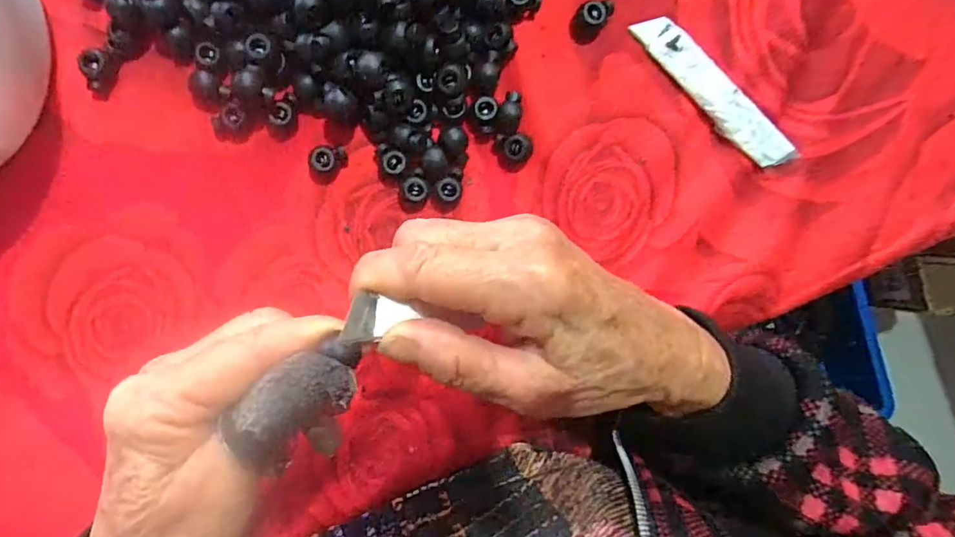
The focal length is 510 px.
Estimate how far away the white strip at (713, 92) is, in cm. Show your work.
Edge pixels: (645, 20), (782, 164)
Real size ≈ 10.2 cm
Size in pixels = sqrt((782 - 645)^2 + (164 - 20)^2) = 199 px
Depth = focal length * real size / size in pixels = 510 * 10.2 / 199 = 26.1 cm
